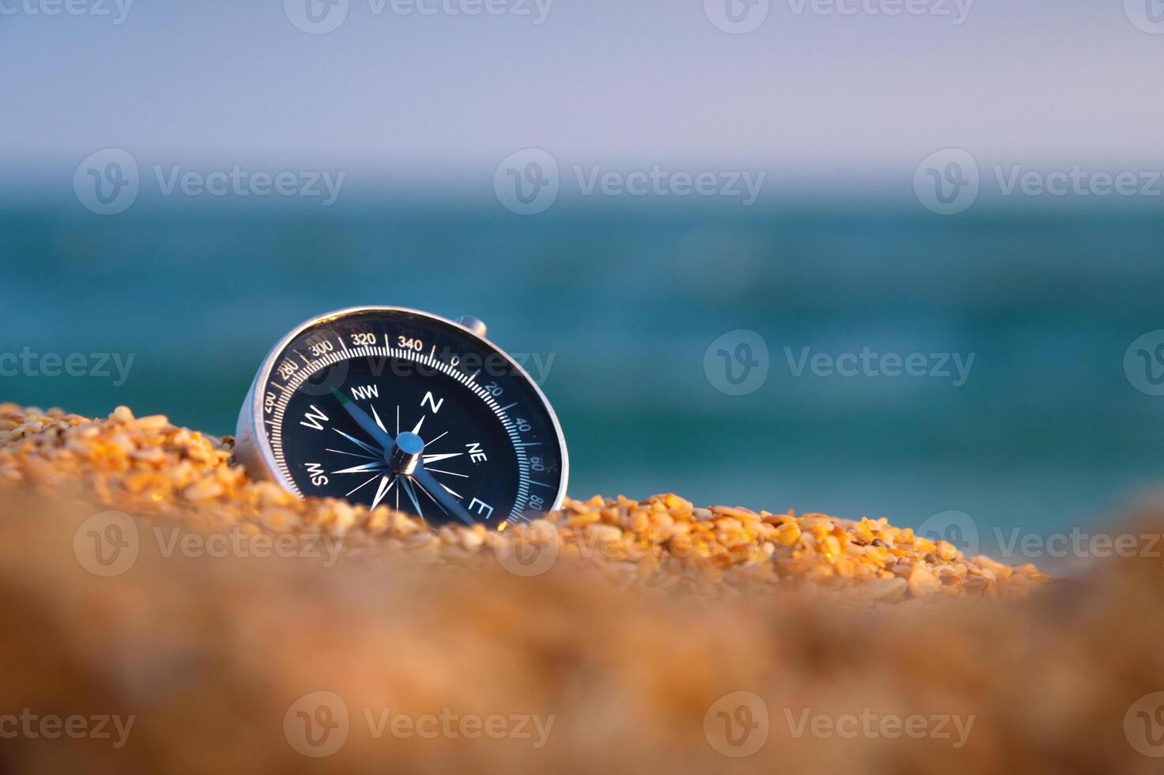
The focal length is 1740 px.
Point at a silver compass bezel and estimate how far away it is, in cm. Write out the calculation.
Position in the image: (253, 406)
Edge pixels: (241, 408), (539, 389)
Span in pixels = √((539 − 241)² + (408 − 389)²) = 299 px
Physical span ≈ 4.0 cm
Distance = focal length × physical span / span in pixels = 1740 × 4.0 / 299 = 23.3 cm
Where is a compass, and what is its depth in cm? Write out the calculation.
Position in the image: (403, 418)
Edge pixels: (251, 386), (566, 454)
Span in pixels = √((566 − 251)² + (454 − 386)²) = 322 px
Physical span ≈ 4.6 cm
Distance = focal length × physical span / span in pixels = 1740 × 4.6 / 322 = 24.9 cm
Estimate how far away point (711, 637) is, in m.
0.154
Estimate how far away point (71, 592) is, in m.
0.146
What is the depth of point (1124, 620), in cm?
15.3
